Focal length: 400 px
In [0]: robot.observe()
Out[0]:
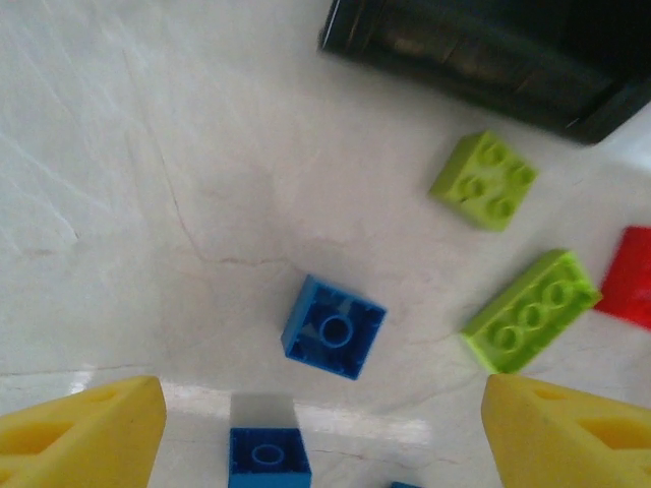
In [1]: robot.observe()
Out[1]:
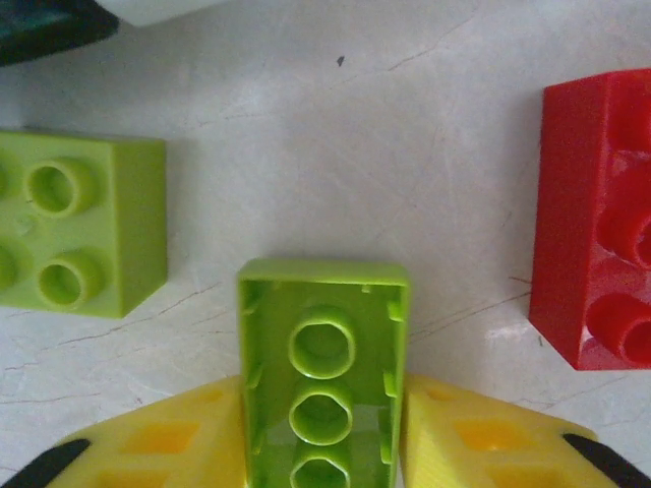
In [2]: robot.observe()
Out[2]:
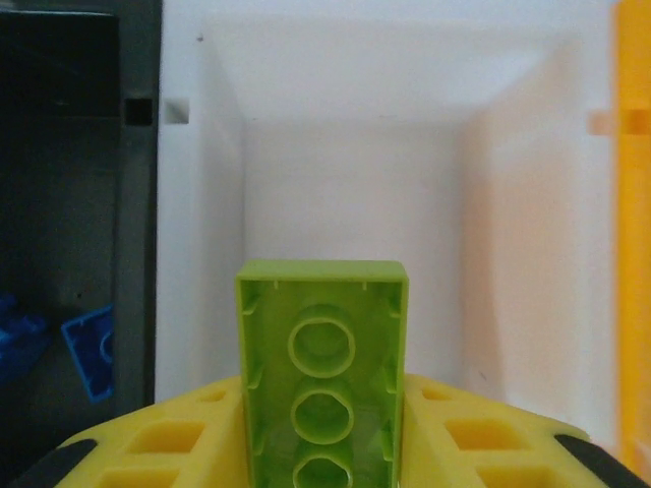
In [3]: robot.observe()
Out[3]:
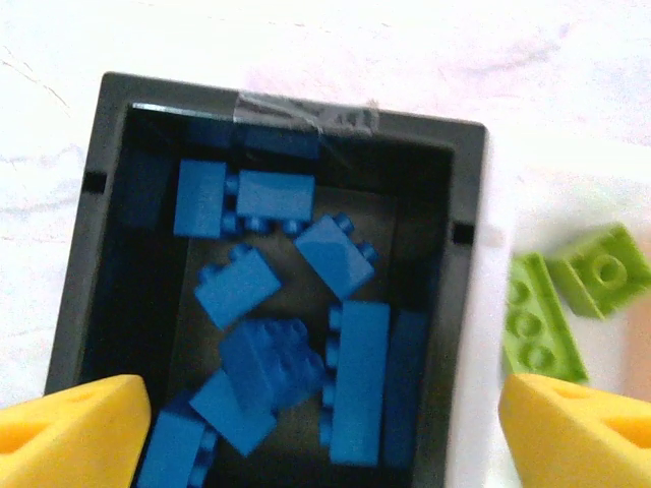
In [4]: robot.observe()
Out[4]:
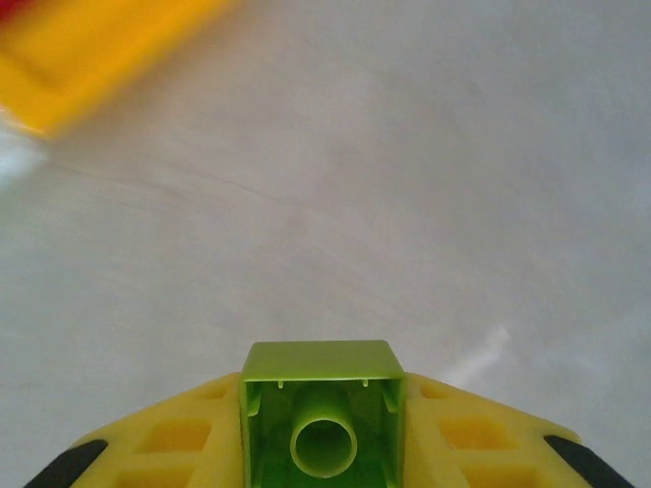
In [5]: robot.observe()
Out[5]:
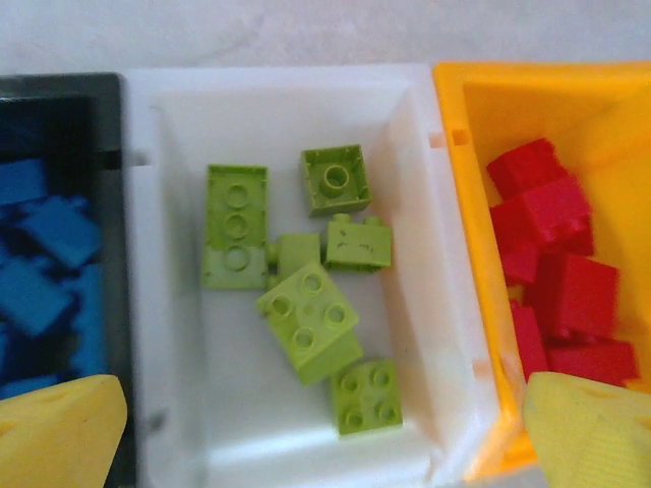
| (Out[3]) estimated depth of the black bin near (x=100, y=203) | 12 centimeters. |
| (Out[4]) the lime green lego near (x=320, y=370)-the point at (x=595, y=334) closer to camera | The lime green lego near (x=320, y=370). |
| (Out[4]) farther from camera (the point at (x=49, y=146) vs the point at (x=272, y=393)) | The point at (x=49, y=146). |
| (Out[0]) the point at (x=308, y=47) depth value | 16 centimeters. |
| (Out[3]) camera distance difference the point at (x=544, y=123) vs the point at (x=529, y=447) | 12 centimeters. |
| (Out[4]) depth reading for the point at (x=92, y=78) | 14 centimeters. |
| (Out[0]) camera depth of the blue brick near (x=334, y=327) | 17 centimeters. |
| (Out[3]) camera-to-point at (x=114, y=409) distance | 8 centimeters. |
